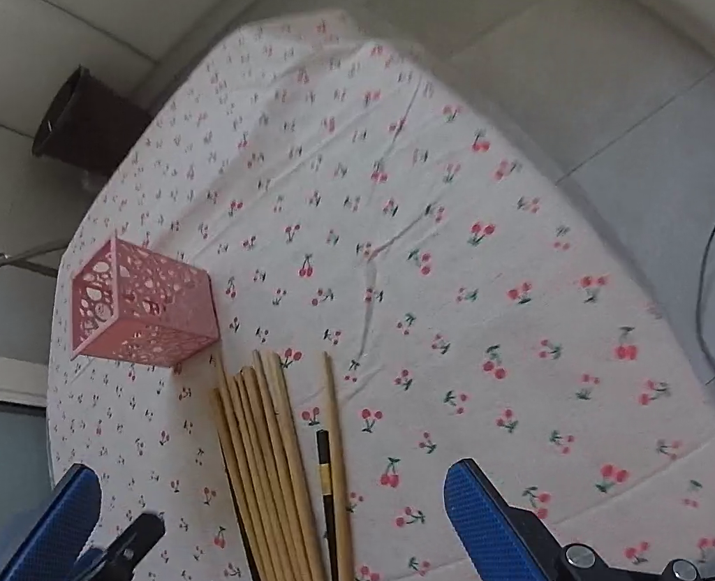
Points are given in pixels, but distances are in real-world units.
- Distance (pixel (6, 440), pixel (447, 172)): 64.1 cm.
- distance between pixel (444, 164) and pixel (26, 208): 102.4 cm.
- pixel (444, 164) distance from viewpoint: 27.9 cm.
- Distance (pixel (254, 365), pixel (328, 464)): 9.8 cm.
- pixel (476, 116) camera depth: 28.1 cm.
- pixel (254, 365) vs pixel (328, 464) nearer: Pixel (328, 464).
